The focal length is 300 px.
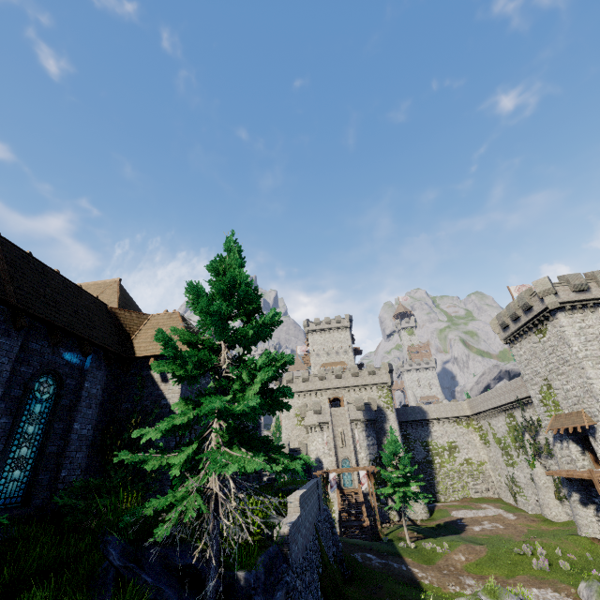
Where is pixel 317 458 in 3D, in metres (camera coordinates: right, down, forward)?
(2.73, 24.98, 47.16)

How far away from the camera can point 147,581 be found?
5.66 meters

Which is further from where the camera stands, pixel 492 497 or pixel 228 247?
pixel 492 497

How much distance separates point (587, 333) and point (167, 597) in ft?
121

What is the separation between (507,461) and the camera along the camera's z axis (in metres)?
46.7

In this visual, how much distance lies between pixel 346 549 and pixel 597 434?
24180 millimetres

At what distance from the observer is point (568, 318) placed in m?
28.7

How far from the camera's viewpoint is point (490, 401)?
4856 centimetres

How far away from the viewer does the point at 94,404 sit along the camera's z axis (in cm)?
1181

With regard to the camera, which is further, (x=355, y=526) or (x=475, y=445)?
(x=475, y=445)

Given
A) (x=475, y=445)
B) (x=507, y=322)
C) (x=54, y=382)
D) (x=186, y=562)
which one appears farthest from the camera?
(x=475, y=445)

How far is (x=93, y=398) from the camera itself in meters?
11.8

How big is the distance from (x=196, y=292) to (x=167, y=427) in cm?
367

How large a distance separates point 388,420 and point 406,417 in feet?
29.7

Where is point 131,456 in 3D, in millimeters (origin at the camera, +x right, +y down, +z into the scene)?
(-4115, 3817, 7336)

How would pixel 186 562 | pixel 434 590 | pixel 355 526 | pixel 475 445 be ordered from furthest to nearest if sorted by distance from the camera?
pixel 475 445
pixel 355 526
pixel 434 590
pixel 186 562

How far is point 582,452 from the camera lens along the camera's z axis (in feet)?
95.0

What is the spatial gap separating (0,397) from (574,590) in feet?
112

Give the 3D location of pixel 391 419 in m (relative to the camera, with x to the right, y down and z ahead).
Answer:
(15.49, 20.26, 50.84)

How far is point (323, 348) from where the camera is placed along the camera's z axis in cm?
6781

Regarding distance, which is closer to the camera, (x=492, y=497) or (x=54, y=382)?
(x=54, y=382)

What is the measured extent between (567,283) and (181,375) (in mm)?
36815

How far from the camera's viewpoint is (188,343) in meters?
9.09
